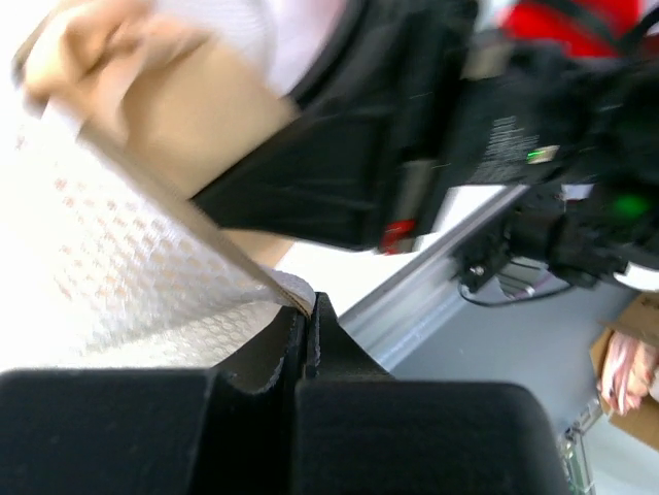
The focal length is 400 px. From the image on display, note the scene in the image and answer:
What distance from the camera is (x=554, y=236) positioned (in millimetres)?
441

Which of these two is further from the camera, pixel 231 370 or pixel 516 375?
pixel 516 375

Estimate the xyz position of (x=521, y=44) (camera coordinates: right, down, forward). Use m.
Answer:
(0.067, -0.072, 0.139)

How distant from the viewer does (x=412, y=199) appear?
0.155 meters

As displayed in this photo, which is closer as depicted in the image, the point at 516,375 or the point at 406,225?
the point at 406,225

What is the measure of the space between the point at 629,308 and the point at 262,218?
79.1 centimetres

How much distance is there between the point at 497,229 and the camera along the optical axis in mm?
489

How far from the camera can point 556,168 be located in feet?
0.536

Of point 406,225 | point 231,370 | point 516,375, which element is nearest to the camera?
point 231,370

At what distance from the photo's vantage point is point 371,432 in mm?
30

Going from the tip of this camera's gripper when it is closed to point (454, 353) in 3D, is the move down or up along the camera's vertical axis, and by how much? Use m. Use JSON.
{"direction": "down", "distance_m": 0.116}

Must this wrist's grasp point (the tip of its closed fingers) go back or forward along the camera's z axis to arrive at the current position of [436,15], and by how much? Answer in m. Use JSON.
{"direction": "back", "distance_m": 0.034}

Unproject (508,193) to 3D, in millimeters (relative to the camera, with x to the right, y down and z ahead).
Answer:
(225, -71, 500)

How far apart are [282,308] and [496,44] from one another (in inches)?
3.97

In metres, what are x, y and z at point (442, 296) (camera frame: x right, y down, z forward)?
(0.137, 0.056, 0.484)

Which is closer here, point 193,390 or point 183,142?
point 193,390

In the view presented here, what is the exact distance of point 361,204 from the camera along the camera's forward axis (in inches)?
6.51

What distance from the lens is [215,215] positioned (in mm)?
168

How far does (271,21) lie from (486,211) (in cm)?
32.1

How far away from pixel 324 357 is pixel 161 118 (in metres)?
0.108

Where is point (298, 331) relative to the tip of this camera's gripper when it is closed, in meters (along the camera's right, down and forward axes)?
(-0.002, 0.003, -0.047)

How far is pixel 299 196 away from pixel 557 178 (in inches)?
4.32

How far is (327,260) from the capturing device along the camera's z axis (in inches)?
15.51

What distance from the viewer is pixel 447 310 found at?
0.495 m

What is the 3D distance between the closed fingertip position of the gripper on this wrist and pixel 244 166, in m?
0.057

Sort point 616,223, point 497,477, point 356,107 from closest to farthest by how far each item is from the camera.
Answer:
point 497,477 < point 356,107 < point 616,223

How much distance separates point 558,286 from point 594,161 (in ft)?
1.595
